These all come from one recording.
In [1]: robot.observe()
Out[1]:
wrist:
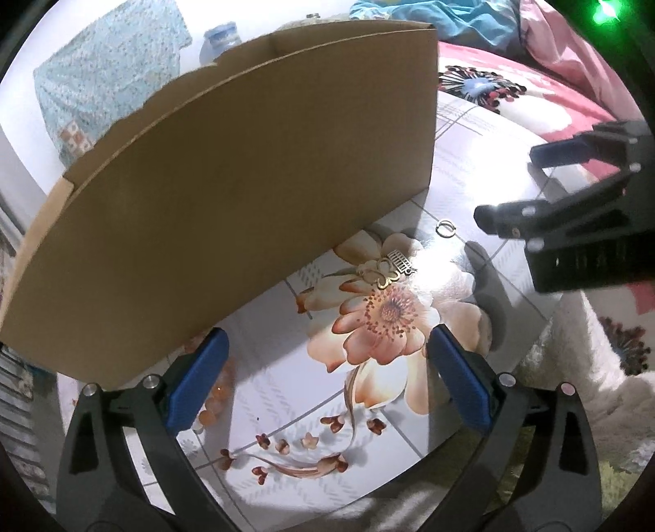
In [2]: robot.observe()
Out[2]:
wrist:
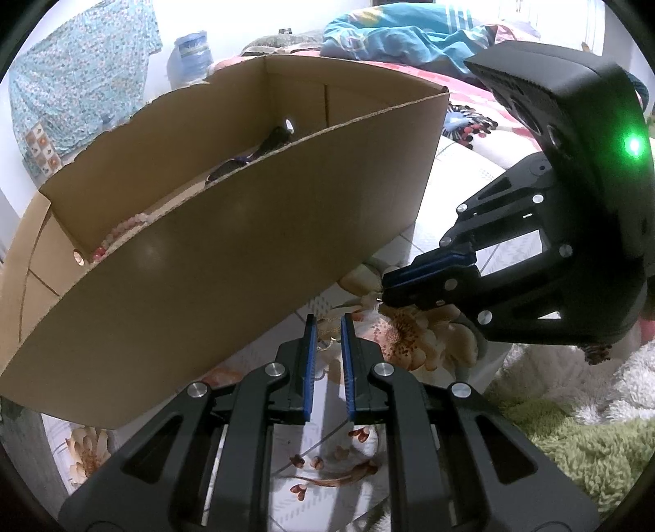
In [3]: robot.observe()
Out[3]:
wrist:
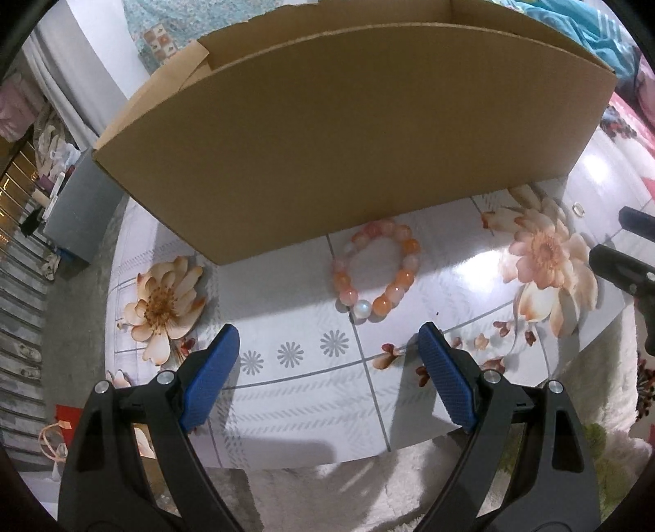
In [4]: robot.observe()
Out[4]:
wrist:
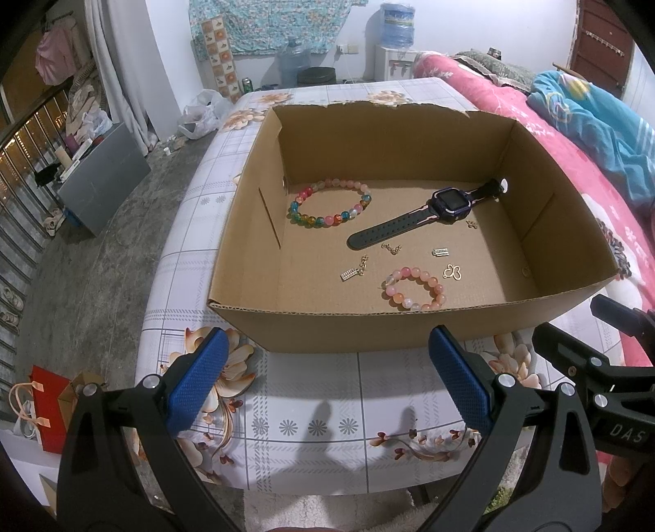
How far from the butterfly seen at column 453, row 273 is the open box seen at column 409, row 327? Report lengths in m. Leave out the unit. 0.137
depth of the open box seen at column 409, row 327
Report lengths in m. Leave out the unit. 0.126
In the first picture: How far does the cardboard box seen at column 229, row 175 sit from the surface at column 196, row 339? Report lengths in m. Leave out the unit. 0.108
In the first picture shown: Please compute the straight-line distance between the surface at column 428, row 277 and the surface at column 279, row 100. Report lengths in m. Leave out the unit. 0.114
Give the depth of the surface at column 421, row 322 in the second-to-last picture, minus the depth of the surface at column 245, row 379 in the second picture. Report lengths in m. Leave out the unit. 0.050
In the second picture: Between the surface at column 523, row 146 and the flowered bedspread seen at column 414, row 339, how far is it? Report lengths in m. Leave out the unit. 0.293
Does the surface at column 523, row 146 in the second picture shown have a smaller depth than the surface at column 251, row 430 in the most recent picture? No
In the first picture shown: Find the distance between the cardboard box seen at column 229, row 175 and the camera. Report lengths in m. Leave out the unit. 0.081
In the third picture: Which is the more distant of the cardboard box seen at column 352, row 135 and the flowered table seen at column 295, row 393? flowered table
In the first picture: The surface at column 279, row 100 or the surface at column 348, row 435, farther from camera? surface at column 348, row 435
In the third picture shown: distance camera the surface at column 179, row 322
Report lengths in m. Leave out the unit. 0.148
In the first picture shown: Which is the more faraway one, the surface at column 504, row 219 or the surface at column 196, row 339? surface at column 196, row 339
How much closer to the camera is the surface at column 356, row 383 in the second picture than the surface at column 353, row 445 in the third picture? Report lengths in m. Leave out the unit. 0.026
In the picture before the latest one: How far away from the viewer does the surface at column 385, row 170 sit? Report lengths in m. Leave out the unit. 0.109
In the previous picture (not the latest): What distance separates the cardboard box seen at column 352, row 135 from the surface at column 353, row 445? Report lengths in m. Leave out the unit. 0.141
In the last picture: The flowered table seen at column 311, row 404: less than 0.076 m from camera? No
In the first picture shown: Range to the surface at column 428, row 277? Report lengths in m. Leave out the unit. 0.132
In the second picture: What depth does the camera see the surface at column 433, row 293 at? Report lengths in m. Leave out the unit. 0.127
